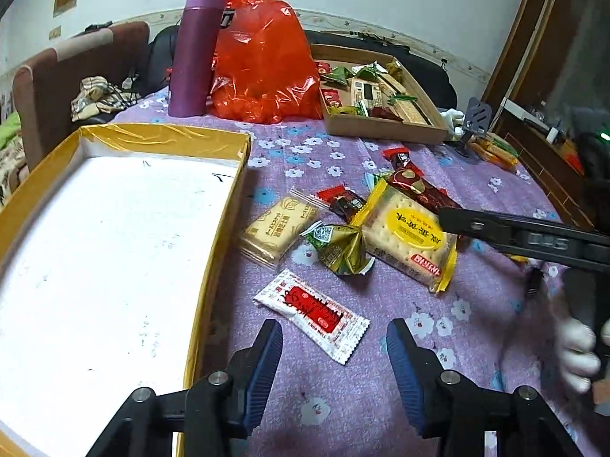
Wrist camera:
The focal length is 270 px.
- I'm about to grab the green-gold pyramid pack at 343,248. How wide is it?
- 3.7 centimeters
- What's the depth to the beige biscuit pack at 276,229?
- 21.7 centimeters
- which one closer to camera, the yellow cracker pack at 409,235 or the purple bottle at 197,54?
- the yellow cracker pack
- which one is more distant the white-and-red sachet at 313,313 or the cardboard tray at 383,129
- the cardboard tray
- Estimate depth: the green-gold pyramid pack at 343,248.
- 19.4 centimeters
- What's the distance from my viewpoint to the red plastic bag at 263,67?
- 32.3 centimeters
